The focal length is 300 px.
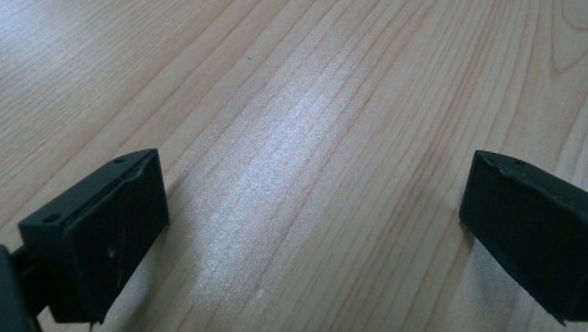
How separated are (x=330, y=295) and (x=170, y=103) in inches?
3.38

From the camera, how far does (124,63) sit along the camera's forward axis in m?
0.117

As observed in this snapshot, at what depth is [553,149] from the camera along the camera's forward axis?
4.21 inches

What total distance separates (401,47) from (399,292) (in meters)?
0.094

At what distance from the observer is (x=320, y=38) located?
124mm

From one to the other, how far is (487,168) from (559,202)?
0.019 m

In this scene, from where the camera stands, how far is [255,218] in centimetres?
9.5

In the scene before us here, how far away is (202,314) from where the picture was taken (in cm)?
8.4

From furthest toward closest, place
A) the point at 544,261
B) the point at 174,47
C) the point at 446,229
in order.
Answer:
1. the point at 174,47
2. the point at 446,229
3. the point at 544,261

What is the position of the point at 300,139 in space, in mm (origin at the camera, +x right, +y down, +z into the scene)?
(2, -9, 106)

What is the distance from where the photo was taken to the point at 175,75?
0.115 m

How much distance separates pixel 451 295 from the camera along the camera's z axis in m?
0.088

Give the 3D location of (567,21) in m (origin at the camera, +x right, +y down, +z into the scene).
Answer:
(0.119, -0.063, 0.131)

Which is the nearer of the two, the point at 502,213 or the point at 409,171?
the point at 502,213

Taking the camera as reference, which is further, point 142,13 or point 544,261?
point 142,13

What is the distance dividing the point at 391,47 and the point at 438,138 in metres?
0.043

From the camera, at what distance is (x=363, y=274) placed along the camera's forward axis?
9.0 cm

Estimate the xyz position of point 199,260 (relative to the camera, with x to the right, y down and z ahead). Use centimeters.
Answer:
(-2.8, 2.8, 9.0)

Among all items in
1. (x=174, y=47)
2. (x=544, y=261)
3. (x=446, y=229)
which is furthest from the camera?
(x=174, y=47)

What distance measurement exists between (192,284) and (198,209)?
0.88 inches

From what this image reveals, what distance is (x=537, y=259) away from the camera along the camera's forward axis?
0.065m

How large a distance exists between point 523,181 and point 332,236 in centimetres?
5.1

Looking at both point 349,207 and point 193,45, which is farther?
point 193,45
